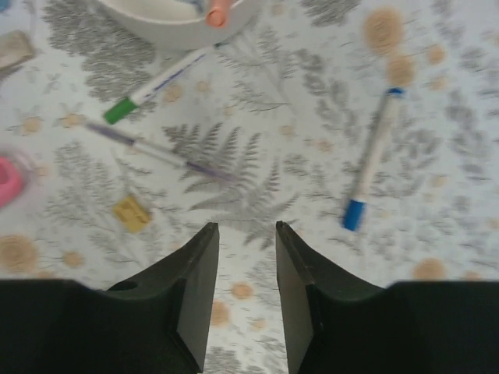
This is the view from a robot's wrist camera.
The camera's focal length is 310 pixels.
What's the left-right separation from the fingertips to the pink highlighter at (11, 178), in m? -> Looks like 0.201 m to the left.
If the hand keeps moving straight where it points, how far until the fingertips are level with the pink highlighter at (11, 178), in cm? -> Approximately 9.0 cm.
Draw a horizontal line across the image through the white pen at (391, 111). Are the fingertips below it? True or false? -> True.
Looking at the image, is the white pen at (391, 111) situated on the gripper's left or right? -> Right for the white pen at (391, 111).
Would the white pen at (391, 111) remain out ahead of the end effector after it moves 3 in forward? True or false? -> true
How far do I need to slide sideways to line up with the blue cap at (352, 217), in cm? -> Just about 10.4 cm to the right.
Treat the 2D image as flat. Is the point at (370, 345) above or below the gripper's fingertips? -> In the 2D image, the point at (370, 345) is below the gripper's fingertips.
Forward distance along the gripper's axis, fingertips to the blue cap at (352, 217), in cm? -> 9.5 cm from the fingertips.
